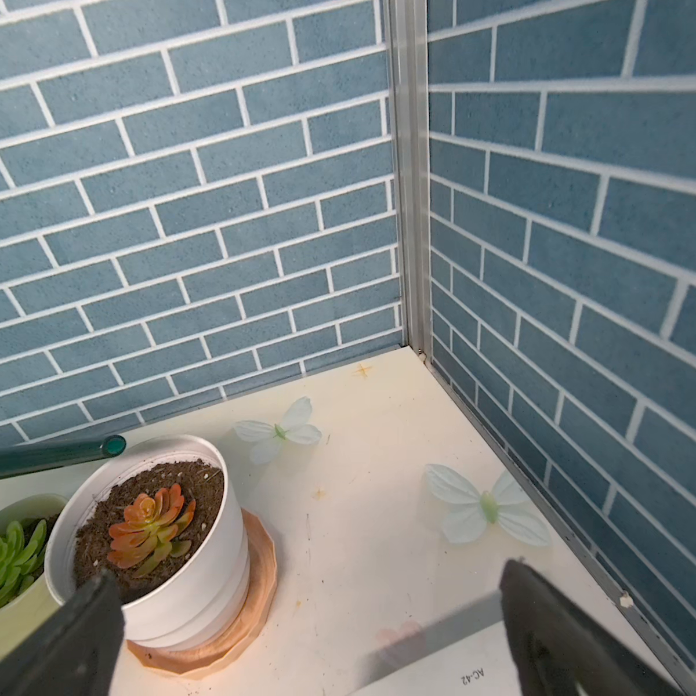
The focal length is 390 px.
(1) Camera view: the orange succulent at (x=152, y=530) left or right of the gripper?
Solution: left
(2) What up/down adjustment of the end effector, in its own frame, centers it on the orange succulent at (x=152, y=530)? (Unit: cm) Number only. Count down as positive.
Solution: 13.9
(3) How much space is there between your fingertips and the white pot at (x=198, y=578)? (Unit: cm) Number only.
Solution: 18.4
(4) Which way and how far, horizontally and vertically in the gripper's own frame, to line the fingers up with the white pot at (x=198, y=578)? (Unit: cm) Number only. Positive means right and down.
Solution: (-6.7, 13.8)
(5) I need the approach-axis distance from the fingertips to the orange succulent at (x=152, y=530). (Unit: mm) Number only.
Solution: 137
